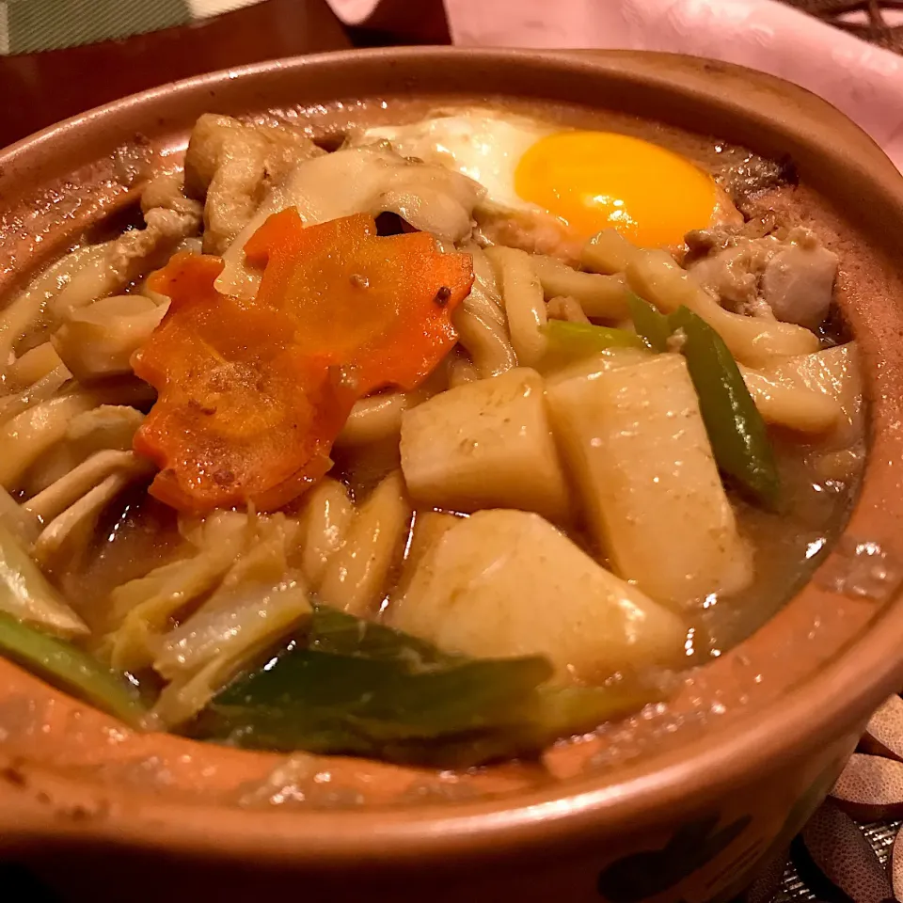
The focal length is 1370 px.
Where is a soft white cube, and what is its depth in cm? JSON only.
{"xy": [534, 601], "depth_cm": 21.2}
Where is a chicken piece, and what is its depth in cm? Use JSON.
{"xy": [766, 273], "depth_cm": 27.3}
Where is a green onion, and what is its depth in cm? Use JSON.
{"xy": [403, 700], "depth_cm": 20.3}
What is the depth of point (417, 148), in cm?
32.4
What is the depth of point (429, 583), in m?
0.22
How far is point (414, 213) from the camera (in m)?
0.28
